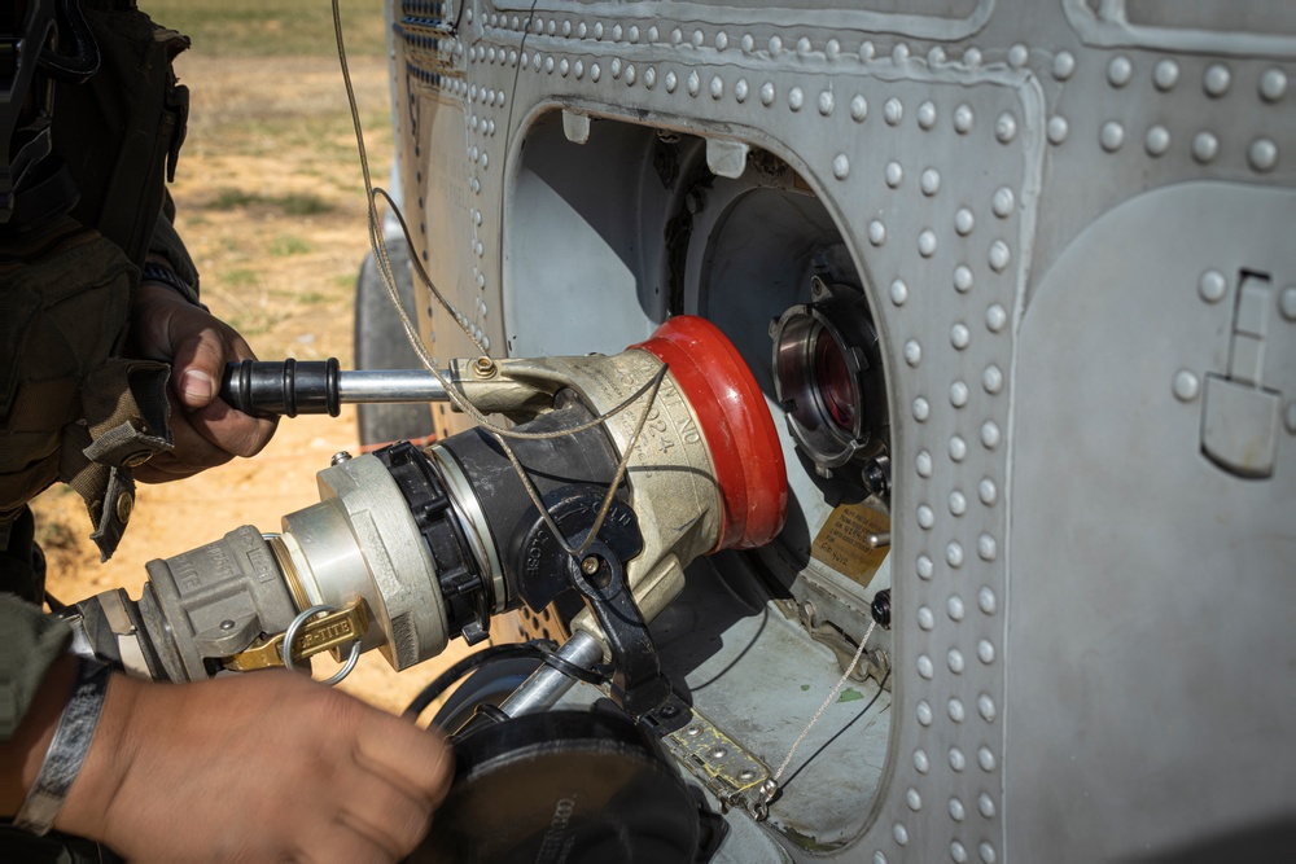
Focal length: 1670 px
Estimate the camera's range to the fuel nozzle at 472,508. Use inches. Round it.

35 in or so.

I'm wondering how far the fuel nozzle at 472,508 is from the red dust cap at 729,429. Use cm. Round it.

The distance is about 14 cm.

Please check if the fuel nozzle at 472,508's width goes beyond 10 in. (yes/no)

no

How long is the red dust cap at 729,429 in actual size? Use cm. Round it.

Somewhere around 13 cm.

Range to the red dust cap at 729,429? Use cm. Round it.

About 91 cm from the camera.

